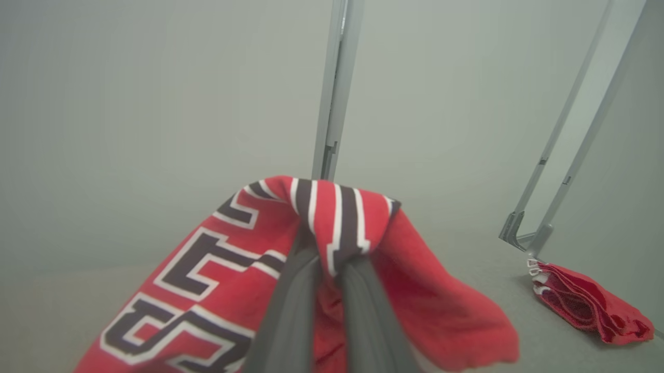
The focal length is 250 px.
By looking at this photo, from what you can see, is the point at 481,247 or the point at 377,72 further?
the point at 377,72

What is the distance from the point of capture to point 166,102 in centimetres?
50.4

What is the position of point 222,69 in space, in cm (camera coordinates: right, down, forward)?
(-22.2, -26.5, 51.9)

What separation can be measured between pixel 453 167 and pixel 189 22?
2.808 feet

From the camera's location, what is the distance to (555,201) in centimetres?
103.0

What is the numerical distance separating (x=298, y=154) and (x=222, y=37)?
0.969 feet

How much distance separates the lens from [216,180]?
1.998 ft

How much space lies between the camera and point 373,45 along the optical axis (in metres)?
0.619

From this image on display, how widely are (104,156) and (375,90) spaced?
63.1 centimetres

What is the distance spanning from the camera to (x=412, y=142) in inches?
31.03

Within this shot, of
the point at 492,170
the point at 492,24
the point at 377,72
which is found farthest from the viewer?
the point at 492,170

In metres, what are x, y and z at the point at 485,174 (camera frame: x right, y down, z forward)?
(0.607, -0.092, 0.990)

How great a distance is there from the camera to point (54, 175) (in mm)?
473

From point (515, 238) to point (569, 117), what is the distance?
0.581 meters

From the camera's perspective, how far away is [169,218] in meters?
0.598

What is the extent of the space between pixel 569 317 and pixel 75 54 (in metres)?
0.912

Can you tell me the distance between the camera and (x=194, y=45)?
19.03 inches

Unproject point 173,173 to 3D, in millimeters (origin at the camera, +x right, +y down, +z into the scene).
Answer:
(-350, -55, 563)

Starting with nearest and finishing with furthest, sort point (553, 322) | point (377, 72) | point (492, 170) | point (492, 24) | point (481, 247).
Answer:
1. point (553, 322)
2. point (481, 247)
3. point (377, 72)
4. point (492, 24)
5. point (492, 170)

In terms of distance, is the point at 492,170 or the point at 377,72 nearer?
the point at 377,72

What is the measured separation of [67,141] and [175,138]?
0.185 metres

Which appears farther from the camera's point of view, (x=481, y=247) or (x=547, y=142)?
(x=547, y=142)

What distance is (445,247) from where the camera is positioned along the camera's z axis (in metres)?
0.533
